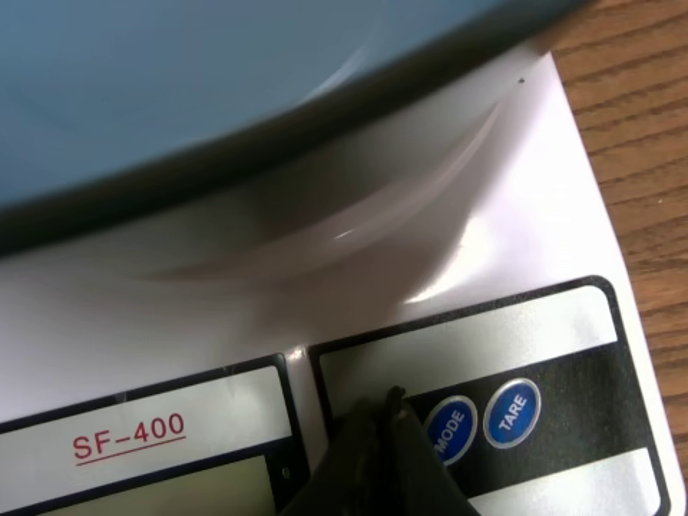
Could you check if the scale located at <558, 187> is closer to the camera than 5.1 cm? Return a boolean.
false
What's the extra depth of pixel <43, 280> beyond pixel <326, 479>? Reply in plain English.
The depth of pixel <43, 280> exceeds that of pixel <326, 479> by 4.4 cm.
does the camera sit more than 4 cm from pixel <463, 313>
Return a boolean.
true
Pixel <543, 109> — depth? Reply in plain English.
Along the camera's viewing axis, pixel <543, 109> is 10.6 cm out.
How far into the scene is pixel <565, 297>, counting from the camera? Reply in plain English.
The photo places pixel <565, 297> at a depth of 9.8 cm.
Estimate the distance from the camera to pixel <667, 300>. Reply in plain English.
The distance between the camera and pixel <667, 300> comes out to 11.7 cm.
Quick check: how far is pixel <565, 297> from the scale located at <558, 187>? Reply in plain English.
distance from pixel <565, 297> to the scale located at <558, 187> is roughly 2.5 cm
